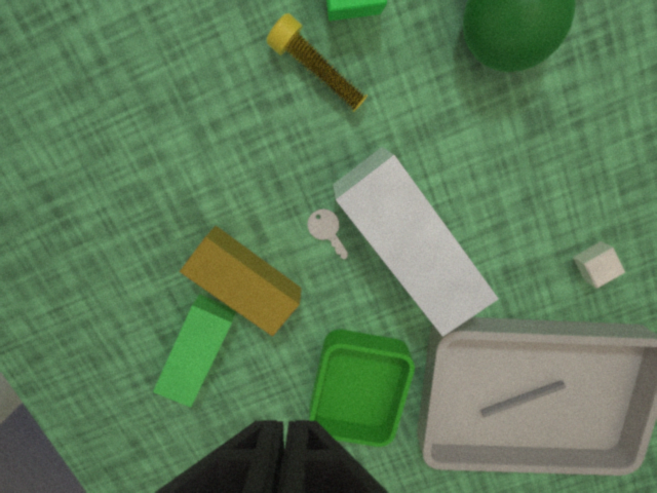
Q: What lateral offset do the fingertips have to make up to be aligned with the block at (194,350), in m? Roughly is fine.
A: 0.10 meters left, more or less.
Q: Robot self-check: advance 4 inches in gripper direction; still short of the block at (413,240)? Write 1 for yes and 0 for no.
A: 1
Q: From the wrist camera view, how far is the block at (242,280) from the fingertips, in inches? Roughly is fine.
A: My estimate: 10 inches.
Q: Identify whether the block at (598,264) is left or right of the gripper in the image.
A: Right, as far as I can tell.
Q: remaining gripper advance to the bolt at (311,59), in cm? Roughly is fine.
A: 26 centimeters more.
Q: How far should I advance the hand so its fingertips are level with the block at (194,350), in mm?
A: About 256 millimeters, forward only.
